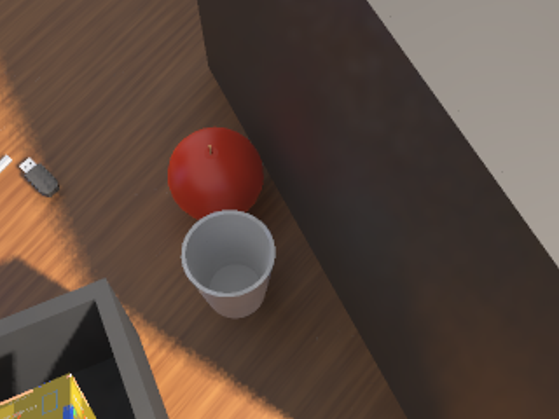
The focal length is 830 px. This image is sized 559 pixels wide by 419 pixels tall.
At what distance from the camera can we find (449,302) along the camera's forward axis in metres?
0.41

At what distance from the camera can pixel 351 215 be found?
0.51 meters

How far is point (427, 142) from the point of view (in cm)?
34.6

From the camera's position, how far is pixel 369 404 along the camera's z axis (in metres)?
0.61

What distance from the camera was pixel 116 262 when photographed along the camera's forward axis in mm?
664
